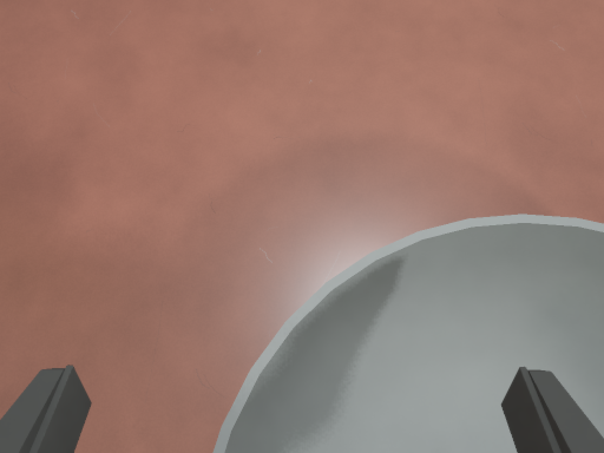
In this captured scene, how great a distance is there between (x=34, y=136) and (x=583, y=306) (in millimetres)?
273

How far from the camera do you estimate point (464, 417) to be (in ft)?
0.637

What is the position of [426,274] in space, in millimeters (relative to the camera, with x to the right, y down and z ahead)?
(43, 17, 169)

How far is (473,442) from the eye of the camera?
0.190 m

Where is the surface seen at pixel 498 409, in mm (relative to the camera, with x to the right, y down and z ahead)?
(78, 73, 194)

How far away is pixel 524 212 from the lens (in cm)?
23.3

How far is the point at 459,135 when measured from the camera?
253 mm

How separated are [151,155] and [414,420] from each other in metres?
0.180

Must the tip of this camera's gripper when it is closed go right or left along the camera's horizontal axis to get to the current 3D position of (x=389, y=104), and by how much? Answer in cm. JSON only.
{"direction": "right", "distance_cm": 4.8}

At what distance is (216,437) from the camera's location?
0.199 m

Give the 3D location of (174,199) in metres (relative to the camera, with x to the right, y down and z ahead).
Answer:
(-0.064, -0.013, 0.245)

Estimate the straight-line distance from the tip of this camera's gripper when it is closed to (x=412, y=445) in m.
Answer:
0.104

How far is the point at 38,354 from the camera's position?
0.216 meters

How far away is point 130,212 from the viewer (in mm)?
243

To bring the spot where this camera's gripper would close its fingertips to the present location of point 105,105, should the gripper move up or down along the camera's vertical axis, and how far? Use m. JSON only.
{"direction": "up", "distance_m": 0.103}

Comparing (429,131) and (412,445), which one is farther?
(429,131)

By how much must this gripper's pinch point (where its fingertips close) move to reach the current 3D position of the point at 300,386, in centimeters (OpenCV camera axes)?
(0.1, 1.7, 5.2)

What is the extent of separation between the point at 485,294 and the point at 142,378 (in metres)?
0.145

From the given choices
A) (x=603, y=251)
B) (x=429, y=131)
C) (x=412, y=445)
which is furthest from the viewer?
(x=429, y=131)

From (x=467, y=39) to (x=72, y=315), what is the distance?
25.4 cm

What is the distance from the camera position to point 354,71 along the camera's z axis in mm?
273

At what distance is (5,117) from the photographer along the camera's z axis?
0.271 metres

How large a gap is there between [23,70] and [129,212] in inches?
4.77

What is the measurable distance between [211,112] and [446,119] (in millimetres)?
126

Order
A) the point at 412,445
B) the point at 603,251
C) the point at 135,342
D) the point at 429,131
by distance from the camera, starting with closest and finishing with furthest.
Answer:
the point at 603,251
the point at 412,445
the point at 135,342
the point at 429,131

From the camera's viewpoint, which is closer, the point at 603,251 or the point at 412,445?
the point at 603,251

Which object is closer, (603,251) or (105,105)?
(603,251)
